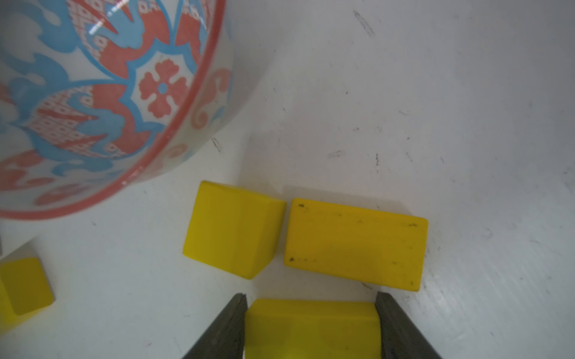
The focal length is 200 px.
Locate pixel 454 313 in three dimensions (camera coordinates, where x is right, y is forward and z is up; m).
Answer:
(0.071, 0.093, -0.055)

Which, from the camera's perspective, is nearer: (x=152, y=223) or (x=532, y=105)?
(x=532, y=105)

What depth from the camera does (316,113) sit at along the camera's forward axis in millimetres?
104

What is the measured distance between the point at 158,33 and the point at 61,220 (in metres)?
0.122

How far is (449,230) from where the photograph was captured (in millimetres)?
94

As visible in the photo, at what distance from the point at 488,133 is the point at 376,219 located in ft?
0.214

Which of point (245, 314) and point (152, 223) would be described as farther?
point (152, 223)

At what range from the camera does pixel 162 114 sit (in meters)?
0.107

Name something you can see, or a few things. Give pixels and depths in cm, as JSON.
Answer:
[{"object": "patterned bowl", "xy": [94, 92], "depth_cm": 10.4}, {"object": "yellow cube", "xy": [234, 229], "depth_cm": 7.6}, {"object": "yellow block", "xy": [311, 325], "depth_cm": 7.8}, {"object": "yellow brick", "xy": [355, 242], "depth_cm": 8.5}]

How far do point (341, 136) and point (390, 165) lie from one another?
0.027m

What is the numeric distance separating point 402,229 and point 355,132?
0.048m

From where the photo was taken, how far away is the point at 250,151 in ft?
0.355

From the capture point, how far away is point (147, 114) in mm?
106

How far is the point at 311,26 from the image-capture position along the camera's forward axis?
0.106 metres

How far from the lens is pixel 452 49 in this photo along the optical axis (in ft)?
0.316

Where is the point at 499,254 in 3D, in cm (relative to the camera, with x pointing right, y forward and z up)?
(9.0, 9.1, -2.9)

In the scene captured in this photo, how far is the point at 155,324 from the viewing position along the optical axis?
11.5 cm
